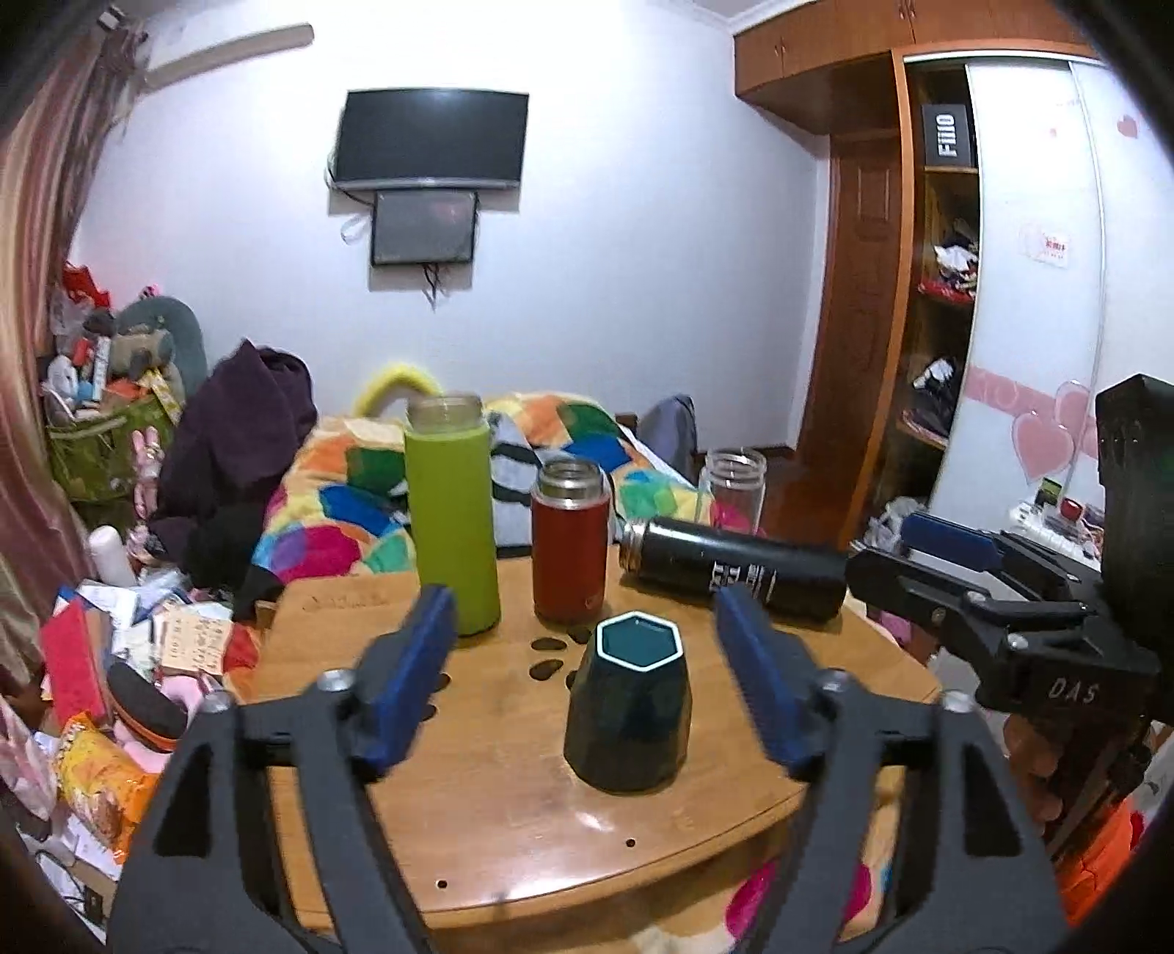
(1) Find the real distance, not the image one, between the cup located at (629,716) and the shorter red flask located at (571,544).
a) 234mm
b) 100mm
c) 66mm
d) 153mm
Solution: d) 153mm
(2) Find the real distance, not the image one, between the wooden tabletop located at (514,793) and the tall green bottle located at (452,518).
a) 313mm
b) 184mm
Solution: b) 184mm
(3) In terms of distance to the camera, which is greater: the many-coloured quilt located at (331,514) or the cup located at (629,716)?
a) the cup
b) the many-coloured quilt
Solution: b) the many-coloured quilt
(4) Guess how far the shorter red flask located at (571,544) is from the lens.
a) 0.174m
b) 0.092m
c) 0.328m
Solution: c) 0.328m
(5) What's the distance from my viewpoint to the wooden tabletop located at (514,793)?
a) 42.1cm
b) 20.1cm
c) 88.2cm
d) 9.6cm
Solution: b) 20.1cm
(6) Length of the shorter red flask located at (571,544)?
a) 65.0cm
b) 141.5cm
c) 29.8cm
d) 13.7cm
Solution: d) 13.7cm
